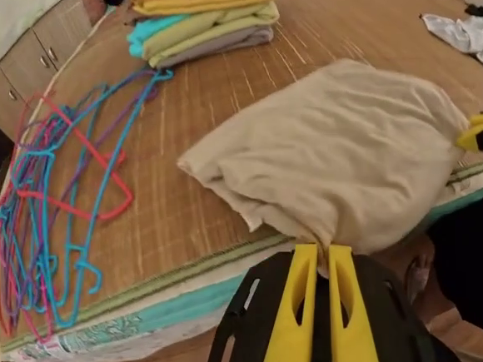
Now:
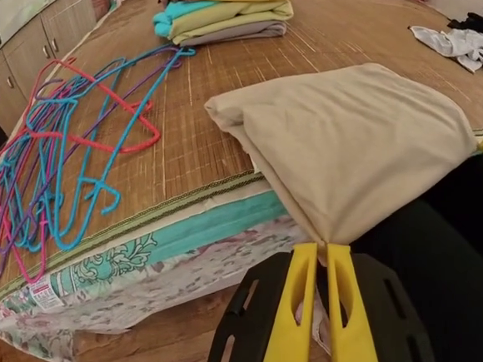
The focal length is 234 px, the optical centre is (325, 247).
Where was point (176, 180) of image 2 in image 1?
[151, 256]
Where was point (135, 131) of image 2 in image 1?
[110, 191]
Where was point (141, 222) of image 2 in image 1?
[125, 301]
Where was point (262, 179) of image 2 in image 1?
[231, 261]
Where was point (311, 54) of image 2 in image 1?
[298, 66]
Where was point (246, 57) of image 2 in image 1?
[224, 78]
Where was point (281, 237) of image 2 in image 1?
hidden
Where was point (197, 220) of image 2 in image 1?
[175, 303]
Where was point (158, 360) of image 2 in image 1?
out of view
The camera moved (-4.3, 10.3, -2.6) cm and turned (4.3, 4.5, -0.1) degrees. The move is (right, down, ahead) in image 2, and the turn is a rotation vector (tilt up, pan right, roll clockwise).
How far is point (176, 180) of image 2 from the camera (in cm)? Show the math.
Same point in image 1: (151, 256)
Lens distortion: too large to triangulate
Depth ≈ 22.8 cm
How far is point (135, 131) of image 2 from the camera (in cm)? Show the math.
Same point in image 1: (110, 191)
Lens distortion: too large to triangulate
Depth ≈ 24.6 cm
